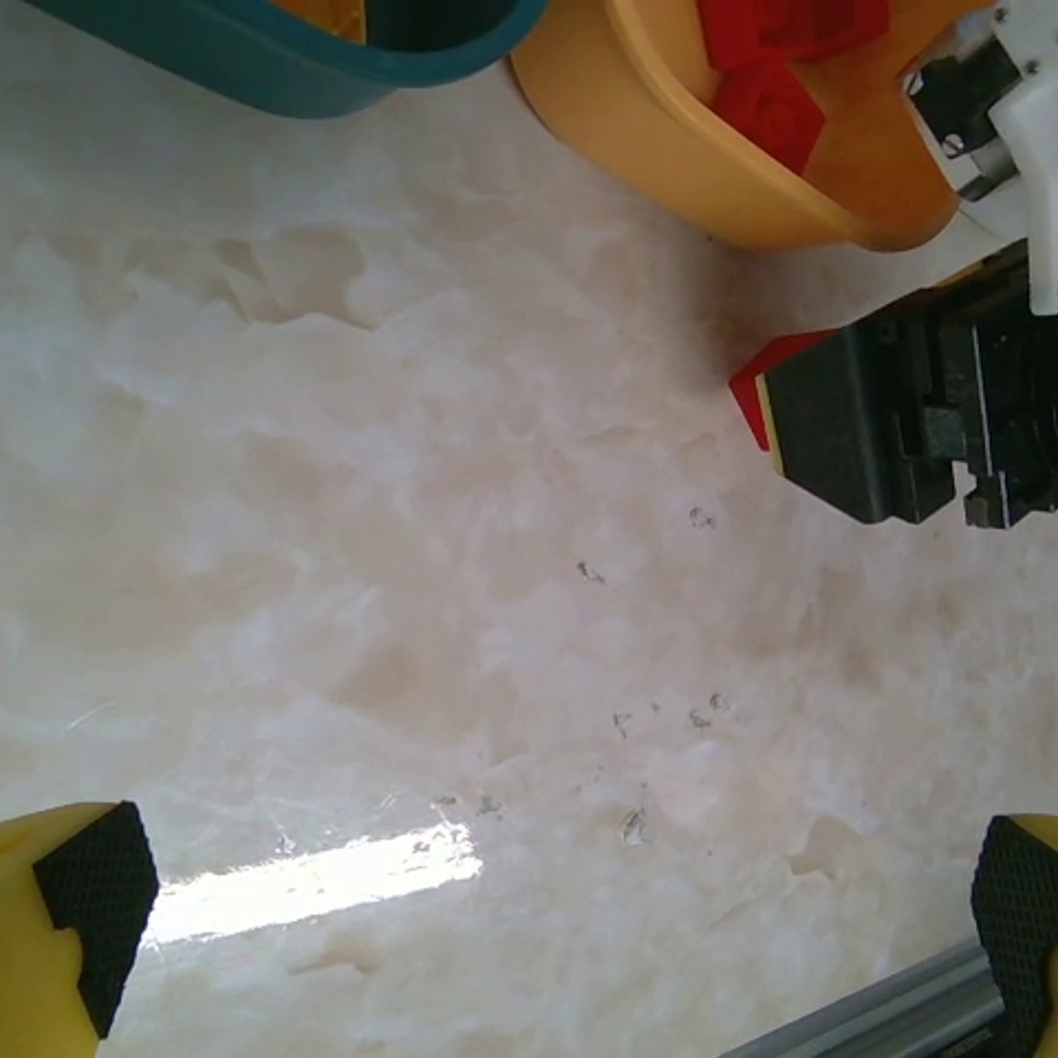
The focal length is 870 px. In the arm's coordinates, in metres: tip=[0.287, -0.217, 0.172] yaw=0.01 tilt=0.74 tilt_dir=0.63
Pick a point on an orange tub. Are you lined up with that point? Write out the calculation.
Orange tub: at (618, 76)
Where the gripper would land if lowered straight down: (194, 644)
Error right in the image: about 0.089 m
Error up in the image: about 0.145 m
Image right, in the arm's axes = (cos(yaw), sin(yaw)) = (cos(0.01), sin(0.01)) = (1.000, 0.010)
Image up, in the arm's axes = (-sin(yaw), cos(yaw)) = (-0.010, 1.000)
Move = error right * image right + error up * image up = 0.089 * (1.000, 0.010) + 0.145 * (-0.010, 1.000) = (0.088, 0.146) m
Goal = tip + move = (0.287, -0.217) + (0.088, 0.146) = (0.375, -0.071) m
Length of the move = sqrt(0.088^2 + 0.146^2) = 0.170 m
Lined up (within 0.02 m)? 0.170 >= 0.02, so no
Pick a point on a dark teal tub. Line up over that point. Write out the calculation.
Dark teal tub: at (245, 49)
Where the gripper would land if lowered straight down: (194, 644)
Error right in the image: about 0.000 m
Error up in the image: about 0.131 m
Image right, in the arm's axes = (cos(yaw), sin(yaw)) = (cos(0.01), sin(0.01)) = (1.000, 0.010)
Image up, in the arm's axes = (-sin(yaw), cos(yaw)) = (-0.010, 1.000)
Move = error right * image right + error up * image up = 0.000 * (1.000, 0.010) + 0.131 * (-0.010, 1.000) = (-0.001, 0.131) m
Goal = tip + move = (0.287, -0.217) + (-0.001, 0.131) = (0.286, -0.086) m
Length of the move = sqrt((-0.001)^2 + 0.131^2) = 0.131 m
Lined up before the move (within 0.02 m)? 0.131 >= 0.02, so no
